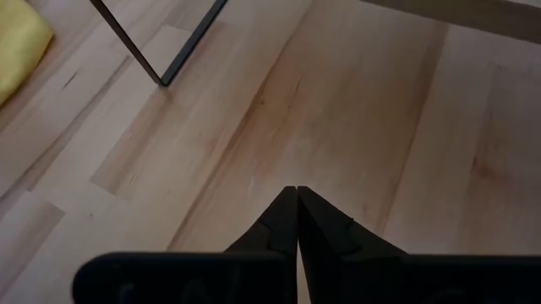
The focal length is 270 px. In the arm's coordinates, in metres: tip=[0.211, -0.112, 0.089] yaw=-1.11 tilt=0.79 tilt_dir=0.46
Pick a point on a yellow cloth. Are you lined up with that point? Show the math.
Yellow cloth: at (25, 30)
Spot straight below the gripper: (288, 239)
Error right in the image ≈ -0.266 m
Error up in the image ≈ 0.208 m
Image right, in the arm's axes = (cos(yaw), sin(yaw)) = (cos(-1.11), sin(-1.11)) = (0.445, -0.896)
Image up, in the arm's axes = (-sin(yaw), cos(yaw)) = (0.896, 0.445)
Move = error right × image right + error up × image up = -0.266 × (0.445, -0.896) + 0.208 × (0.896, 0.445) = (0.068, 0.331) m
Target = tip + move = (0.211, -0.112) + (0.068, 0.331) = (0.279, 0.219) m
Distance to move = √(0.068² + 0.331²) = 0.338 m
Lined up (within 0.02 m)? 0.338 ≥ 0.02, so no
